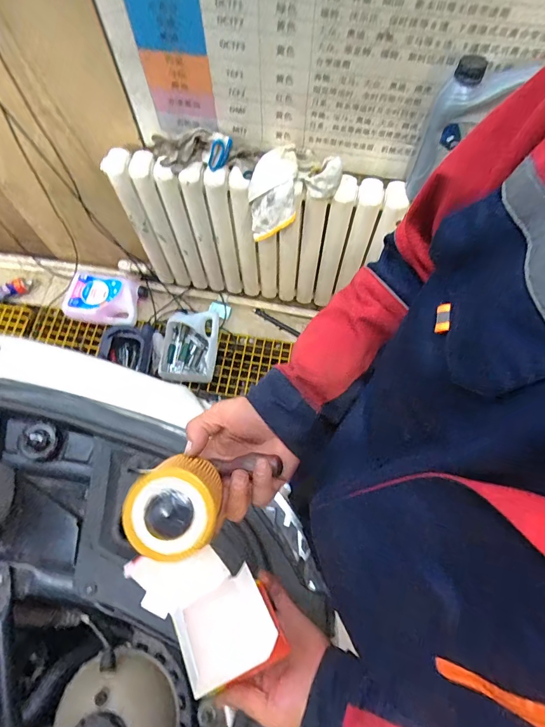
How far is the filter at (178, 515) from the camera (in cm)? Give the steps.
Edges: (173, 456), (173, 562)
True size ~ 9.3 cm
Apparent size = 562 - 456 = 106 px
Focal length ~ 390 px
Depth = focal length * true size / apparent size = 390 * 9.3 / 106 = 34.2 cm
